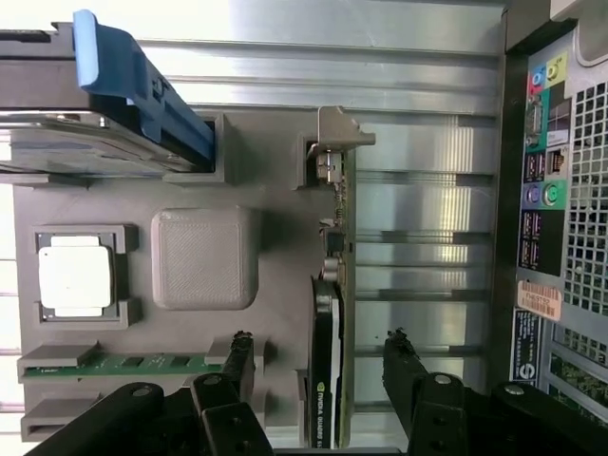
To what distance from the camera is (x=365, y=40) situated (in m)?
0.243

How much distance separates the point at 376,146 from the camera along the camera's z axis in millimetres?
248

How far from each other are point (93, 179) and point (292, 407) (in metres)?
0.197

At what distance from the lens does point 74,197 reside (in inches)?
9.23

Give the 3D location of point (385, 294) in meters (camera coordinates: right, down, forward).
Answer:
(0.056, 0.043, 0.255)

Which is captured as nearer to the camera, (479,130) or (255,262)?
(255,262)

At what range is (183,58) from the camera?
241 millimetres

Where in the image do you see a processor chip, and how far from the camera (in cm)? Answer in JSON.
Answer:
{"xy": [77, 276], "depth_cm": 22.3}

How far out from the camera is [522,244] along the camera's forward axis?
0.235m

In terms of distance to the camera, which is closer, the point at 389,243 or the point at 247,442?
the point at 247,442

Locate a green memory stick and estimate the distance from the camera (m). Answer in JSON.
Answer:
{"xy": [123, 363], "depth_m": 0.229}

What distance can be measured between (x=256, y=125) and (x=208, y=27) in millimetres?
71

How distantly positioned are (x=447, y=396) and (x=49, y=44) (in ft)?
0.427

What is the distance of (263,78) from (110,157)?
4.96 inches

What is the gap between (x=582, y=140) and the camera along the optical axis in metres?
0.189

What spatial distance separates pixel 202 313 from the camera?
0.802 ft

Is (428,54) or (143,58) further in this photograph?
(428,54)

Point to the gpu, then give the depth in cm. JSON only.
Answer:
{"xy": [332, 313], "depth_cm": 17.1}

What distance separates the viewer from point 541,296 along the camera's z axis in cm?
21.6

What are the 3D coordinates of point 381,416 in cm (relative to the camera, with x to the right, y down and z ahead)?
(5.5, 12.9, 26.0)
